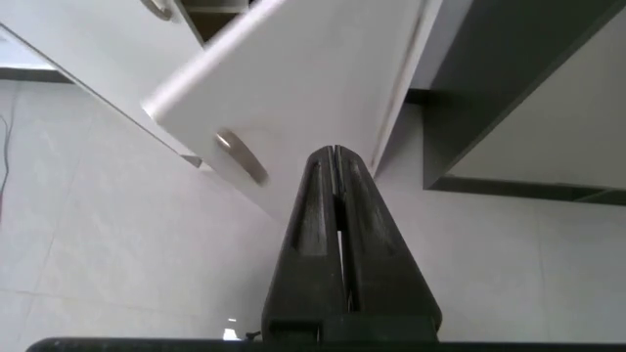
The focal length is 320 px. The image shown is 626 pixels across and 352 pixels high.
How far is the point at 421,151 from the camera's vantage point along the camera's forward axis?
976 mm

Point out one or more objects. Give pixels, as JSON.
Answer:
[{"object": "half-open door", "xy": [292, 88]}]

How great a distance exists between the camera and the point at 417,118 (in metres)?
1.01

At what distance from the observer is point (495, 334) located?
0.81 metres
